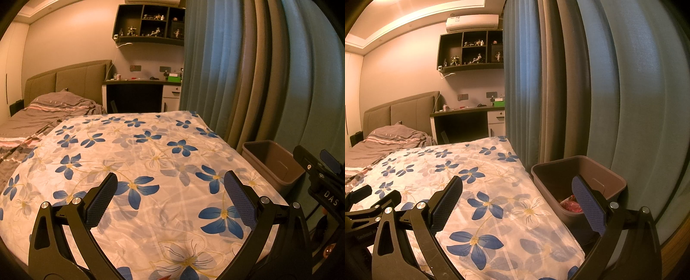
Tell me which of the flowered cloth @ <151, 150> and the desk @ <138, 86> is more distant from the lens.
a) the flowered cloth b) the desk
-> b) the desk
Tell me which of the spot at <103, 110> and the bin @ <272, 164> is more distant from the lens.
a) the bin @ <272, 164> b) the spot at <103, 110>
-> b) the spot at <103, 110>
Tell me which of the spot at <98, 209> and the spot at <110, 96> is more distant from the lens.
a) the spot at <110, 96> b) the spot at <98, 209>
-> a) the spot at <110, 96>
